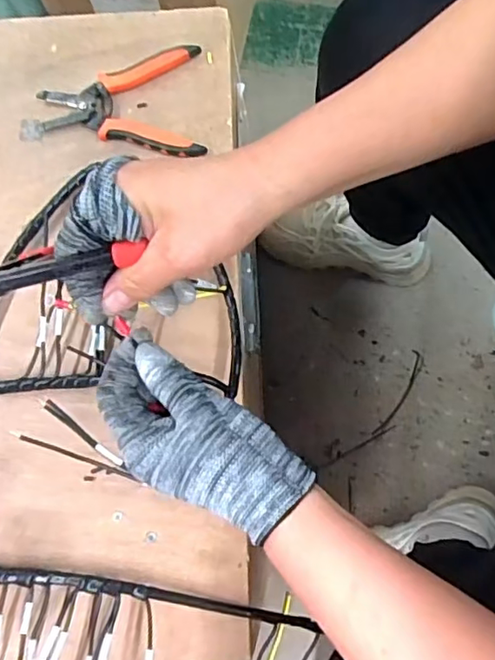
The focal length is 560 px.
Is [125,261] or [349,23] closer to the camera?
[125,261]

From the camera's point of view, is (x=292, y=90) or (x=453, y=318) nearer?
(x=453, y=318)

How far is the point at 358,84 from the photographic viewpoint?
30.3 cm

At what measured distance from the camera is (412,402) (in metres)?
0.754

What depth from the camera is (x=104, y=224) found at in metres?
0.297

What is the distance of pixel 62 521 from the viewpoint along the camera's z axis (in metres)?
0.476

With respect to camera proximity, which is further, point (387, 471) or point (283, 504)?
point (387, 471)

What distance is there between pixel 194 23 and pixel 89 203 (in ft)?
1.198

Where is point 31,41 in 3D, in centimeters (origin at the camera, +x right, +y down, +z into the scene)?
(-21.7, -29.8, 57.8)

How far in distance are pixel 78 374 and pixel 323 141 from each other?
0.303 m

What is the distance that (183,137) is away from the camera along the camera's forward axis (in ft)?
1.738

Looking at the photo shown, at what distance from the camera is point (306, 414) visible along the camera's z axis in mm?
760

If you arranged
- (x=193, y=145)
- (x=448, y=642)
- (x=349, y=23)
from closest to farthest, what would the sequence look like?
(x=448, y=642)
(x=349, y=23)
(x=193, y=145)

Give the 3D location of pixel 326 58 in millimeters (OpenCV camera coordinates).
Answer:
(63, -208, 409)

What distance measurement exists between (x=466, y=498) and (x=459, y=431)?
107 mm

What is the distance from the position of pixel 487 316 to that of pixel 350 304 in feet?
0.640

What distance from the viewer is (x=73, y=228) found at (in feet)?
0.994

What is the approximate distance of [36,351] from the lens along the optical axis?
0.495 meters

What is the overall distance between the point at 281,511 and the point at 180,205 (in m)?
0.171

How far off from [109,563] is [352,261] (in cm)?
49.4

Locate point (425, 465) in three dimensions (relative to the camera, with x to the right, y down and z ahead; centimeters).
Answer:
(24.1, 17.7, 73.5)

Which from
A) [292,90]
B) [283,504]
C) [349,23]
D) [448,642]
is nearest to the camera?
[448,642]

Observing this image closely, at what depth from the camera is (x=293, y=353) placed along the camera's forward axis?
2.552 ft
